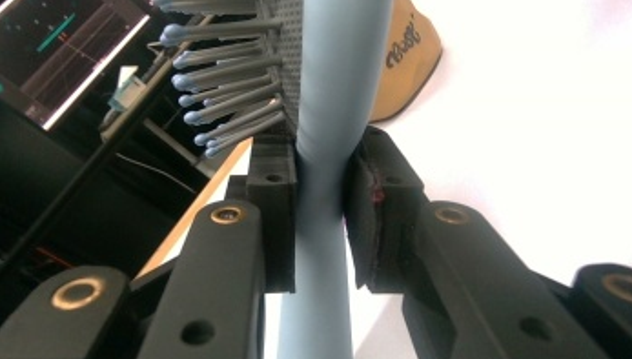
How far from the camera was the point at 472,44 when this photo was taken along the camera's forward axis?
263mm

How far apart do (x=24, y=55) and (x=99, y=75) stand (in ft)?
0.758

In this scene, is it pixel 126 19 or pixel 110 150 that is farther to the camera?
pixel 126 19

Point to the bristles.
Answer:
[221,64]

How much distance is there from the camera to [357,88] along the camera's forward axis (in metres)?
0.084

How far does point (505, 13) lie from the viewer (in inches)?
10.25

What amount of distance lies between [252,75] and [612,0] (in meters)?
0.200

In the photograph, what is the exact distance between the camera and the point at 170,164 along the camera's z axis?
160.9 cm

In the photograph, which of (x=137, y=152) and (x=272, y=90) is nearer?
(x=272, y=90)

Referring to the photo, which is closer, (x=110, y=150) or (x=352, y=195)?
(x=352, y=195)

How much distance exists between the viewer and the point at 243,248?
68 millimetres

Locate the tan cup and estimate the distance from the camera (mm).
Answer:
(407, 50), 253 mm

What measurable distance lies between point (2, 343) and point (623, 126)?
198 millimetres

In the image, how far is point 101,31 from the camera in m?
1.407

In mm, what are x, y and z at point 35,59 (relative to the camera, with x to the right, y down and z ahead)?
(-959, -411, 1301)

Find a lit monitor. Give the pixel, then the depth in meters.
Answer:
(48,41), 1.316 meters

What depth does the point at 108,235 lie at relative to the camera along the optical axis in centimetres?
162.0

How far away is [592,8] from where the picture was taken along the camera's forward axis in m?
0.210

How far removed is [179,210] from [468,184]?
5.243ft

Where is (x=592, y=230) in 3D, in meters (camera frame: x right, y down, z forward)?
(0.096, 0.018, 0.141)
